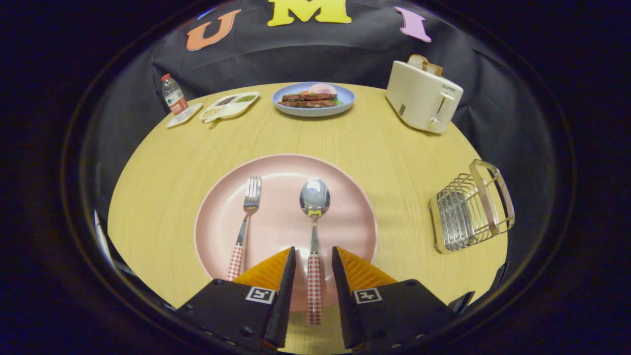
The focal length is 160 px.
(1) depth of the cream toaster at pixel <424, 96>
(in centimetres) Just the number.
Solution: 22.6
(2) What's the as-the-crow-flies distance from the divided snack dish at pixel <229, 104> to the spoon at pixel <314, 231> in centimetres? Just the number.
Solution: 43.1
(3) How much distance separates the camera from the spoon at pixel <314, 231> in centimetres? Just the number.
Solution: 16.4
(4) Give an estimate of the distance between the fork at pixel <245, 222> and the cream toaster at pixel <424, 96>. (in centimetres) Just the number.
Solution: 40.2
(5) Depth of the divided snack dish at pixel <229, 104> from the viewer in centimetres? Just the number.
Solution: 33.9
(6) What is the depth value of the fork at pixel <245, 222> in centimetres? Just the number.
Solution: 16.4
